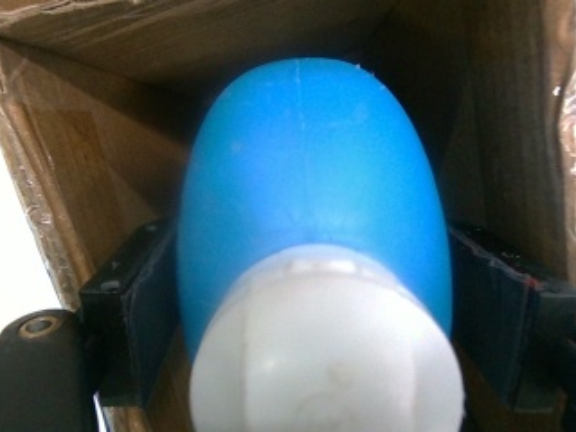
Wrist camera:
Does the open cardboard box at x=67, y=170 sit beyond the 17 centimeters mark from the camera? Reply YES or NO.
NO
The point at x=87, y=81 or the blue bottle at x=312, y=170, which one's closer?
The blue bottle at x=312, y=170
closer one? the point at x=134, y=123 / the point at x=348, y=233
The point at x=348, y=233
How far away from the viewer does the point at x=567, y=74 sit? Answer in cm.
About 6.7 centimeters
